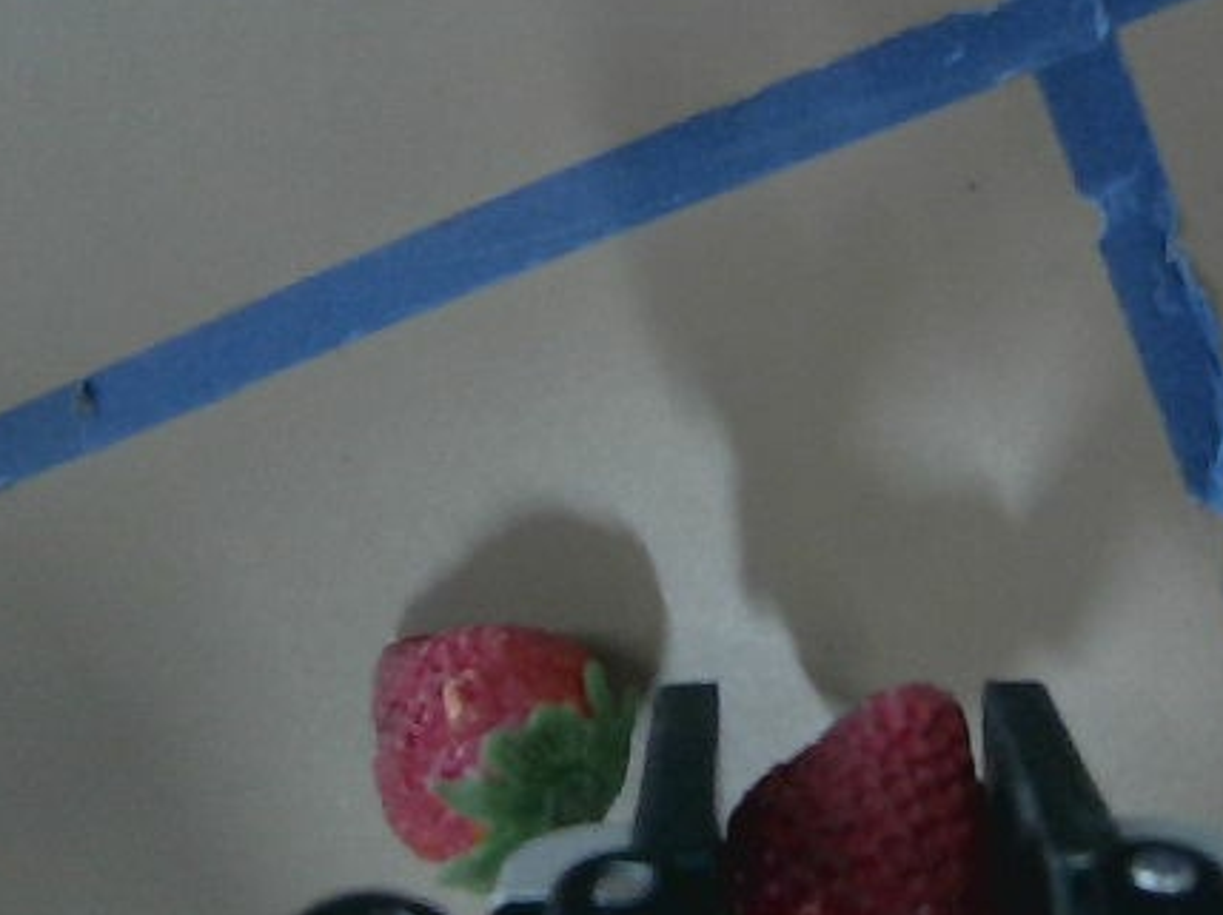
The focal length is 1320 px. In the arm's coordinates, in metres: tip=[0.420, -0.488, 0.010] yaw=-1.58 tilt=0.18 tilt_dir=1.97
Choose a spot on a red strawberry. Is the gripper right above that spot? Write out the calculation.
Red strawberry: at (856, 842)
Where the gripper would land: (851, 765)
Error right in the picture ≈ 0.002 m
Error up in the picture ≈ 0.001 m
Picture right, in the arm's axes = (cos(yaw), sin(yaw)) = (cos(-1.58), sin(-1.58)) = (-0.009, -1.000)
Picture up, in the arm's axes = (-sin(yaw), cos(yaw)) = (1.000, -0.009)
Move = error right · picture right + error up · picture up = 0.002 · (-0.009, -1.000) + 0.001 · (1.000, -0.009) = (0.001, -0.002) m
Goal = tip + move = (0.420, -0.488) + (0.001, -0.002) = (0.421, -0.490) m
Distance to move = √(0.001² + (-0.002)²) = 0.002 m
Lined up (within 0.02 m)? 0.002 < 0.02, so yes
